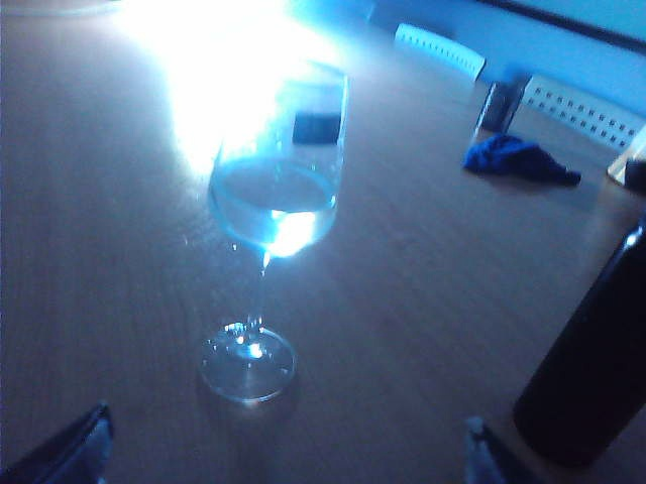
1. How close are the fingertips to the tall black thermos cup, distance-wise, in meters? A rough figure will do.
Around 0.28 meters to the tall black thermos cup.
